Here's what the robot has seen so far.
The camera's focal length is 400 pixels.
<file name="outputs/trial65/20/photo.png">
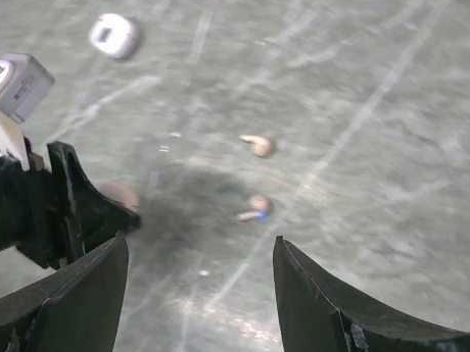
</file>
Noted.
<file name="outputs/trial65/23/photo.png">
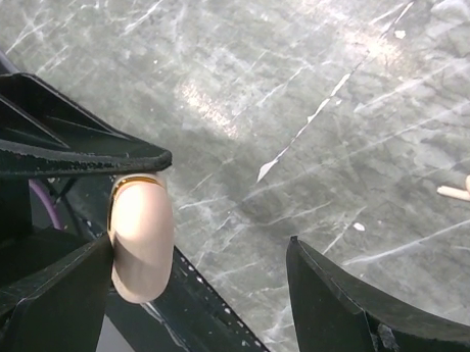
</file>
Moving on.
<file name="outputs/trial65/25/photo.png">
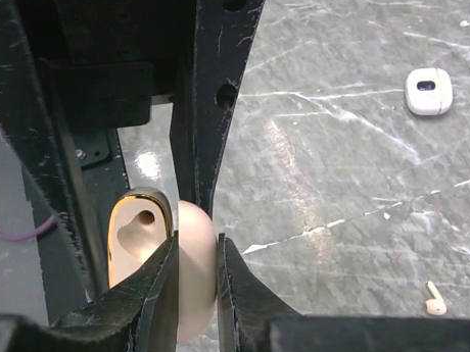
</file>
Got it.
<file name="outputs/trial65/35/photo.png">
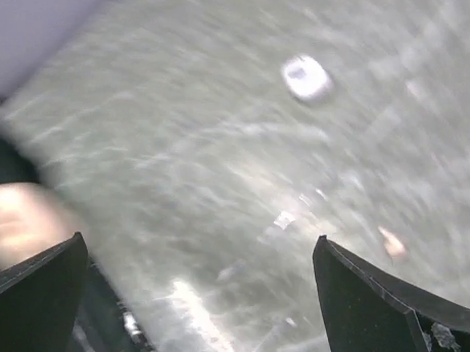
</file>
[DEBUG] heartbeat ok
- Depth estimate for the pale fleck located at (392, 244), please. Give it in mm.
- 402 mm
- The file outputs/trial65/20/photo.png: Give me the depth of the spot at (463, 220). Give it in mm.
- 302 mm
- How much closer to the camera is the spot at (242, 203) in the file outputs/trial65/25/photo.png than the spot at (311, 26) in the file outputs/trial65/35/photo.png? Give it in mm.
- 95 mm
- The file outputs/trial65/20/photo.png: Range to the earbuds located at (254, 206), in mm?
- 358 mm
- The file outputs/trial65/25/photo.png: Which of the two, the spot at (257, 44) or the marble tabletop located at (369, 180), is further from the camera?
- the spot at (257, 44)
